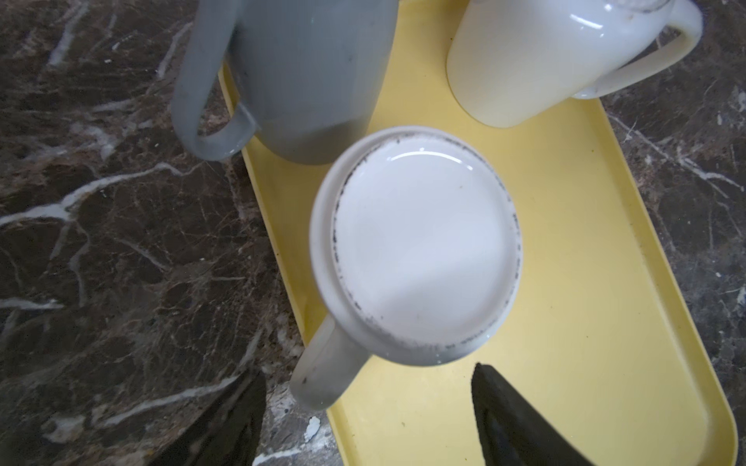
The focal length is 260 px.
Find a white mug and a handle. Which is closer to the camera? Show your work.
White mug: pixel (415, 232), depth ≈ 9.0 cm
Handle: pixel (672, 49), depth ≈ 15.3 cm
Depths: 9.0 < 15.3
Closer to the camera: white mug
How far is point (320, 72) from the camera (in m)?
0.099
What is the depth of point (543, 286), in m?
0.189
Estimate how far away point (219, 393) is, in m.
0.141
